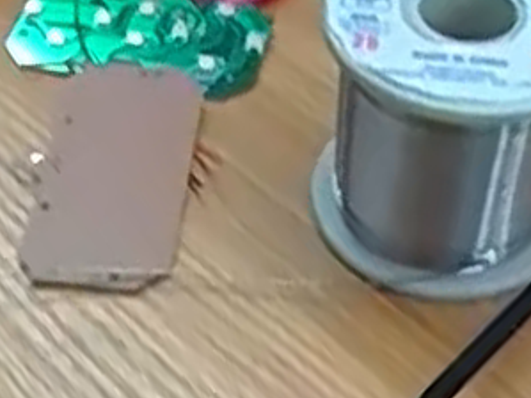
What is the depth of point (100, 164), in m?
0.323
